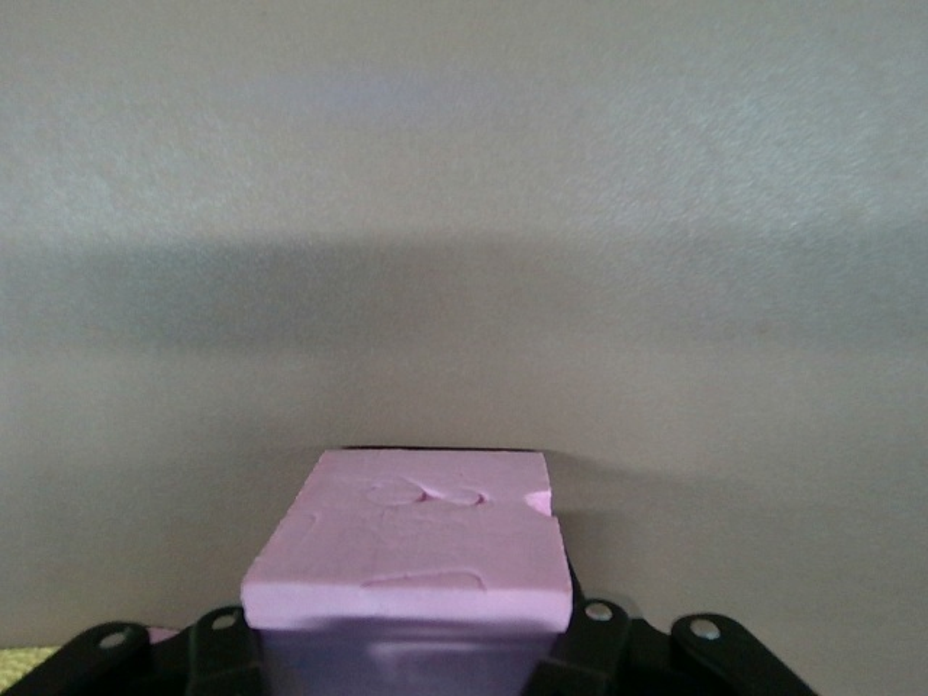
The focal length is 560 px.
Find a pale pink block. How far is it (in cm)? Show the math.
Position in the image: (398, 540)
Opposite edges: (271, 539), (562, 544)
Apparent size = sqrt((562 - 271)^2 + (544 - 539)^2) = 291 px
True size ≈ 5.8 cm
Depth = focal length * true size / apparent size = 560 * 5.8 / 291 = 11.2 cm
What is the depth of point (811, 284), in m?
0.145
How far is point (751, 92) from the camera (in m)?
0.137
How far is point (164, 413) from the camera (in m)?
0.167
